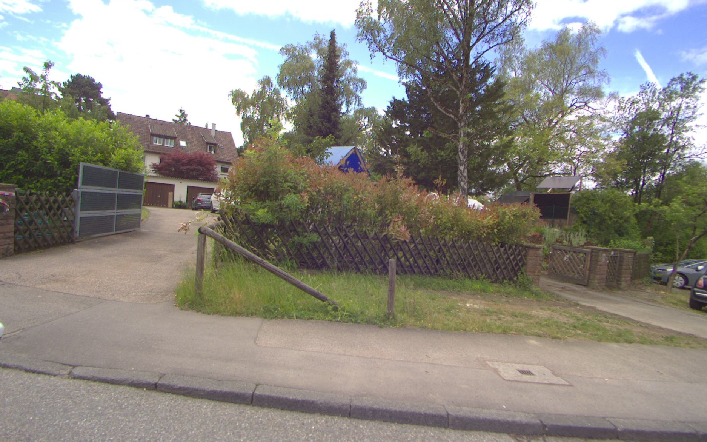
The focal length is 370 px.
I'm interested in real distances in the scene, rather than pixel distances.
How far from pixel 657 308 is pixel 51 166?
15.9 meters

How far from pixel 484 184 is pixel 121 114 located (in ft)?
160

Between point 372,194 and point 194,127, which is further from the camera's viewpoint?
point 194,127

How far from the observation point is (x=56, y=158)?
9.46 meters

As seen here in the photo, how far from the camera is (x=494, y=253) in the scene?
9023 millimetres

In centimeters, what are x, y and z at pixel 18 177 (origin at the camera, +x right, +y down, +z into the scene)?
(-833, -103, 929)

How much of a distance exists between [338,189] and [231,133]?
53481 mm

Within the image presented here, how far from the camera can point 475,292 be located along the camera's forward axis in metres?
8.13

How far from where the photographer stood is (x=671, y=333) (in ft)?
23.2

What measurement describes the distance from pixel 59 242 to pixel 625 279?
1557 cm

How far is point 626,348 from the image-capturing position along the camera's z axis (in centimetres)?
534

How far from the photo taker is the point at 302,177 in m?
7.46

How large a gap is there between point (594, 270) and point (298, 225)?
364 inches

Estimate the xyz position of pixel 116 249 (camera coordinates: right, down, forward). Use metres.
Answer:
(-5.31, 0.61, 8.30)

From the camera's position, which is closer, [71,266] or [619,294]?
[71,266]

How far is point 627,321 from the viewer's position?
25.2ft

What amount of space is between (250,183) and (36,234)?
13.8 ft

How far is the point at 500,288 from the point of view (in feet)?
28.7

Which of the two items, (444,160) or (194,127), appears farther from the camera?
(194,127)

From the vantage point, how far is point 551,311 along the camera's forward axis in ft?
24.8

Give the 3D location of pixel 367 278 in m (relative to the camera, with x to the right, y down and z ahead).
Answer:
(0.29, 1.12, 7.54)

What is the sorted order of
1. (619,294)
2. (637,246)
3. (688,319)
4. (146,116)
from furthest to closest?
(146,116), (637,246), (619,294), (688,319)

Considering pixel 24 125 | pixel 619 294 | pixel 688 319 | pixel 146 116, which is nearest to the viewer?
pixel 688 319
